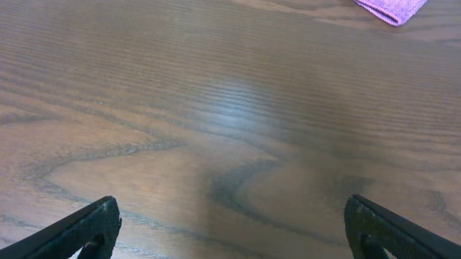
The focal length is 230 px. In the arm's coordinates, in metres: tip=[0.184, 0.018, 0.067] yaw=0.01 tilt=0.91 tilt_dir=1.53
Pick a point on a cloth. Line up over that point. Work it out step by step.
Cloth: pixel (394, 11)
Going straight down, the gripper lands at: (220, 229)
Gap right in the picture ≈ 0.196 m
Gap up in the picture ≈ 0.235 m
Picture right, in the arm's axes = (cos(yaw), sin(yaw)) = (cos(0.01), sin(0.01)) = (1.000, 0.010)
Picture up, in the arm's axes = (-sin(yaw), cos(yaw)) = (-0.010, 1.000)
Move = gap right × picture right + gap up × picture up = 0.196 × (1.000, 0.010) + 0.235 × (-0.010, 1.000) = (0.194, 0.237) m
Target = tip + move = (0.184, 0.018) + (0.194, 0.237) = (0.378, 0.255) m
Distance to move = √(0.194² + 0.237²) = 0.306 m
Lined up before the move (within 0.02 m)? 0.306 ≥ 0.02, so no
